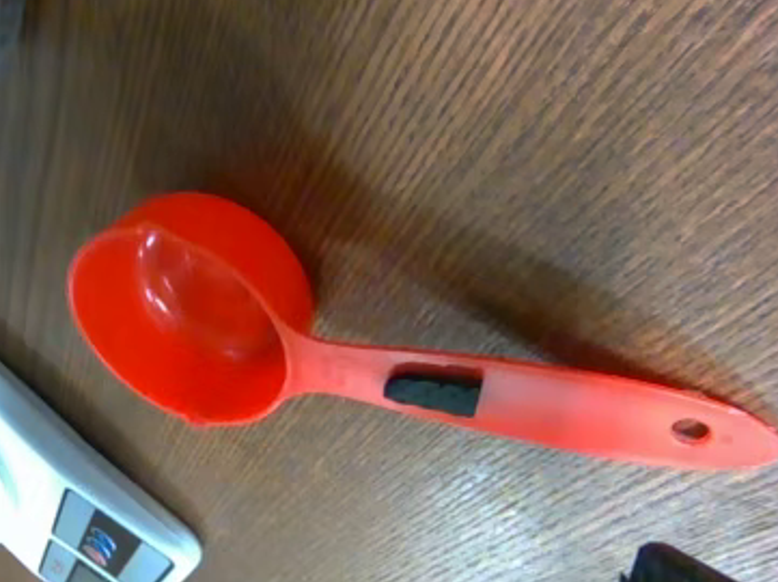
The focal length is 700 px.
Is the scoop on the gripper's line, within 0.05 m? yes
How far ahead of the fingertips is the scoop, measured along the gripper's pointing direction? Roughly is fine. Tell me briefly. Still 0.10 m.
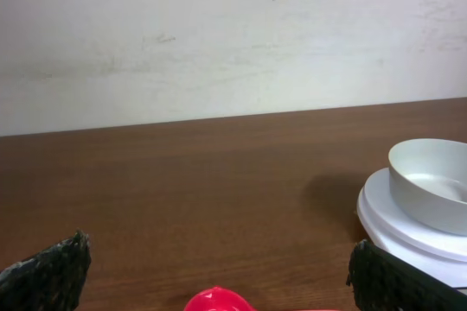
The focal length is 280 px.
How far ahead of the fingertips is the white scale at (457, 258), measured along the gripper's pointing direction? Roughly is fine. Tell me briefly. Still 0.11 m.
